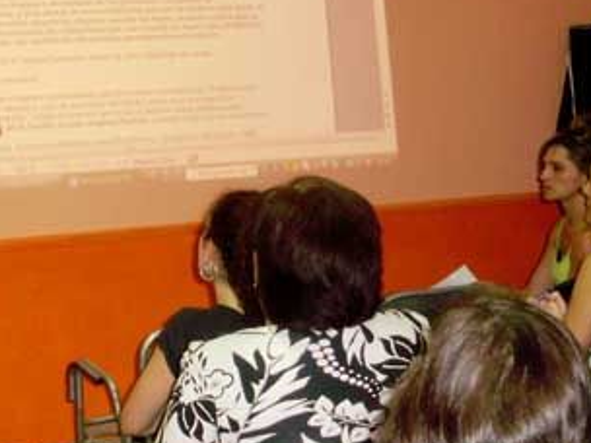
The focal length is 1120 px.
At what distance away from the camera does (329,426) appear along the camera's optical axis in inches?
66.9

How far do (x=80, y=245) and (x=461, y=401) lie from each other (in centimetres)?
306

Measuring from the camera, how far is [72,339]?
160 inches

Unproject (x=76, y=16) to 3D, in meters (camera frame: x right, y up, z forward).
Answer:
(-0.76, 0.72, 3.92)

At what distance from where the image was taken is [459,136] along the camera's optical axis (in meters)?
4.59

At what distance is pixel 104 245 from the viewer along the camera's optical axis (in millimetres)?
4045

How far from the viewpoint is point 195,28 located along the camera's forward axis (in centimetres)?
406

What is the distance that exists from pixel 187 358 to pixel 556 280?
202cm

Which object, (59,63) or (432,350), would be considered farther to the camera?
(59,63)

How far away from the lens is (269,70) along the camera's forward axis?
4.16m

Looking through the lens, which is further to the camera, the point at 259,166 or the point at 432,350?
the point at 259,166

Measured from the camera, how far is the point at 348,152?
14.2ft

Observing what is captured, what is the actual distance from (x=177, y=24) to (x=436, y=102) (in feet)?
3.75

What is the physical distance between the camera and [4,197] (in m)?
3.93

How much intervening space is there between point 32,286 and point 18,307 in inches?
3.4

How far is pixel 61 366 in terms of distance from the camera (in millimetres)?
4071

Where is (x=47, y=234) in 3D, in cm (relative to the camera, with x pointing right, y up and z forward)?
(-88, -4, 399)

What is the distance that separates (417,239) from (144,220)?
3.63ft

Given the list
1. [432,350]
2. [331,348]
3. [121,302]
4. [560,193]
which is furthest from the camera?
[121,302]

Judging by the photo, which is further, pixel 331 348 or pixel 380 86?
pixel 380 86

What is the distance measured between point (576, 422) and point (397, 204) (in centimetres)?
337

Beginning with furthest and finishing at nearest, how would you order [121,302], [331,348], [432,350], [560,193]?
[121,302] → [560,193] → [331,348] → [432,350]

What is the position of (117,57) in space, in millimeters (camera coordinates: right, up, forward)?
(-630, 583, 3971)
